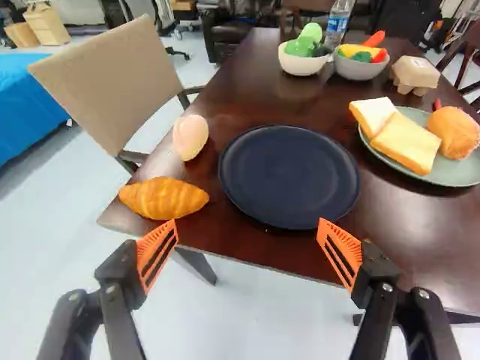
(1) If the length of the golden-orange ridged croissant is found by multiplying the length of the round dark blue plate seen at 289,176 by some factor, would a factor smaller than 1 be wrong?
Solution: no
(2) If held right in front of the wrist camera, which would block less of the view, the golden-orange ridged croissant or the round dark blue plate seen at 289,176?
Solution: the golden-orange ridged croissant
